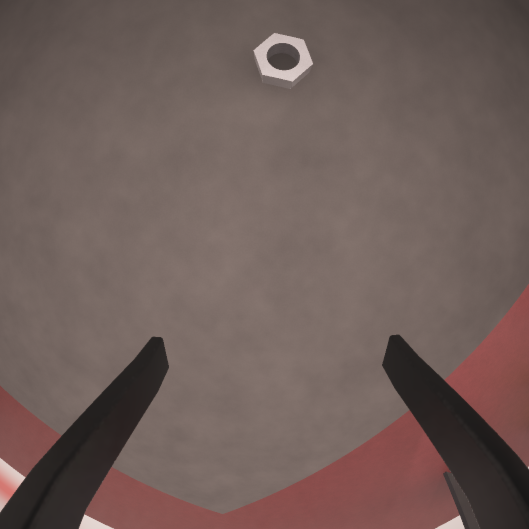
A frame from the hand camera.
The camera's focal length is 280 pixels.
Operator: Find the left/right offset of the nut relative to the tips of the gripper.
Robot: 0.8cm to the right
Operator: Give me the in-plane correction for aiming the gripper at the spot at (x=429, y=47).
Robot: 11.8cm to the right / 19.2cm up
Operator: Quick check: fingertips to the nut, along the approach axis, how far?
Robot: ~7.8cm
